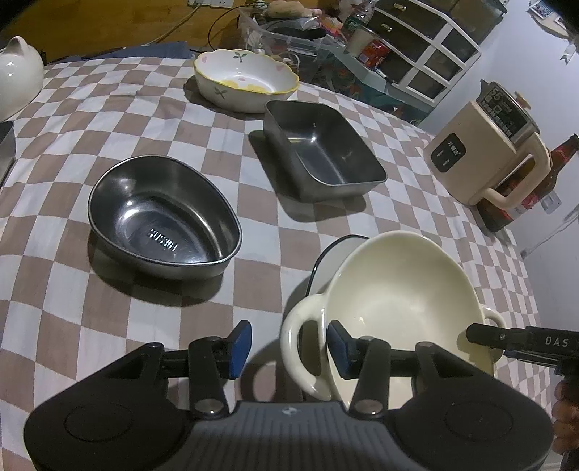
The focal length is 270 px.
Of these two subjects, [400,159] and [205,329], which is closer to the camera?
[205,329]

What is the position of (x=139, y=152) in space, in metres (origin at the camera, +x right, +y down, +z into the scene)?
(-0.149, -0.112, 0.222)

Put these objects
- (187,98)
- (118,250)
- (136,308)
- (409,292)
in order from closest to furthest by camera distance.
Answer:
(118,250)
(136,308)
(409,292)
(187,98)

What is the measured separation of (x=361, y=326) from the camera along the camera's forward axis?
19.9 cm

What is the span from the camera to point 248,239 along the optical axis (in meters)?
0.22

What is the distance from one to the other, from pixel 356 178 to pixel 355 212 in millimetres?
42

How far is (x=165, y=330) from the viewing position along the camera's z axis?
16.7 centimetres

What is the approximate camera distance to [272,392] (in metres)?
0.17

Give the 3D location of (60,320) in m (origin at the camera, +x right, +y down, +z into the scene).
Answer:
(-0.163, 0.039, 0.138)

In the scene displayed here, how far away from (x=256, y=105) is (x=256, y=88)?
0.07 meters

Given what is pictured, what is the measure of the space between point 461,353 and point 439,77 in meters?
0.80

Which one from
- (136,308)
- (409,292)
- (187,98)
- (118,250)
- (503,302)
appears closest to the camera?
(118,250)

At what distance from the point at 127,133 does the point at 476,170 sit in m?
0.49

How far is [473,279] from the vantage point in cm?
31.0

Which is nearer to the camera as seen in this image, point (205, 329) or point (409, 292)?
point (205, 329)

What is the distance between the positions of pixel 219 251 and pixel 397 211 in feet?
0.75

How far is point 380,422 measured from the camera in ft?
0.18

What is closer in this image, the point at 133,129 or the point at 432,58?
the point at 133,129

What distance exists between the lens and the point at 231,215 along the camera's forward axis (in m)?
0.18

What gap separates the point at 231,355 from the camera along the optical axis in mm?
100

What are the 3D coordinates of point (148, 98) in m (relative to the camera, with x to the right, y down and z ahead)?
(-0.178, -0.211, 0.259)

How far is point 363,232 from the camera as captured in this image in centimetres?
27.2

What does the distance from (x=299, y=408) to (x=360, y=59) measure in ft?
2.75
